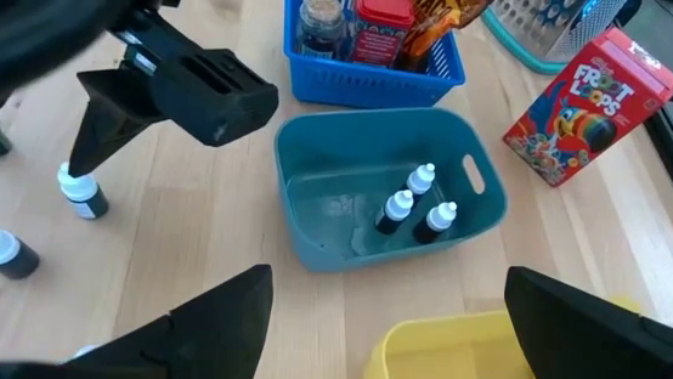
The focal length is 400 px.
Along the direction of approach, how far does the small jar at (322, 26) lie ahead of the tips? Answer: 262 millimeters
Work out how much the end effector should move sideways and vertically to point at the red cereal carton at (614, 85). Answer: right: 186 millimeters, then up: 44 millimeters
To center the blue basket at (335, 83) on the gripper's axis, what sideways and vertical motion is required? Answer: left: 28 millimeters, then up: 44 millimeters
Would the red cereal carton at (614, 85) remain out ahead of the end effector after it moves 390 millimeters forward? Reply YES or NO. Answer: NO
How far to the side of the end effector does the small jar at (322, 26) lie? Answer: left: 39 millimeters
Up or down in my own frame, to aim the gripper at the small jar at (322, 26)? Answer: up
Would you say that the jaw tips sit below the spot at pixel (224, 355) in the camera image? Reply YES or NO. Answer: NO
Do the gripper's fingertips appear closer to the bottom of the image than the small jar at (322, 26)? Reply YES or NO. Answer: YES
